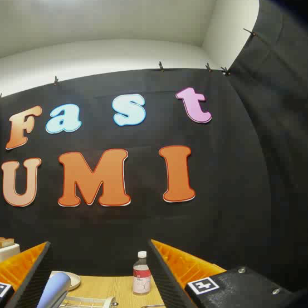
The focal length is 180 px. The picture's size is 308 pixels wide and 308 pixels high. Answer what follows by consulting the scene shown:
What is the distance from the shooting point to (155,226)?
0.740 meters

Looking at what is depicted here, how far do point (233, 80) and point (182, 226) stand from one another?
1151 millimetres

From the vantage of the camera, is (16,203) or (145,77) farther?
(145,77)

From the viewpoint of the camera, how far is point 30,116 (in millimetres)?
923

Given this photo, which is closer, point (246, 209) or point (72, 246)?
point (72, 246)

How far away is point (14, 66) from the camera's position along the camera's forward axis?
1.261 metres

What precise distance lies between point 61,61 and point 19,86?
46.3cm

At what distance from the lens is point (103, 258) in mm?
650

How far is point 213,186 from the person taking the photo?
839 millimetres

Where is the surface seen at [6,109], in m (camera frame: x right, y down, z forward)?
(-0.988, -0.394, 0.934)

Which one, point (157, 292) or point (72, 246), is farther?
point (72, 246)

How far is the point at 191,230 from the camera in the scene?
2.452ft

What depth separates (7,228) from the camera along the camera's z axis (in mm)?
630

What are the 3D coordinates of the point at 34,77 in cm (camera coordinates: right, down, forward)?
(-93.7, -79.7, 118.4)

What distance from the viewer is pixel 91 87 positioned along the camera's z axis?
3.423ft

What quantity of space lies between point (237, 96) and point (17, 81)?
68.60 inches

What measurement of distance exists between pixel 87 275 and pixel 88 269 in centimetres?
3.7
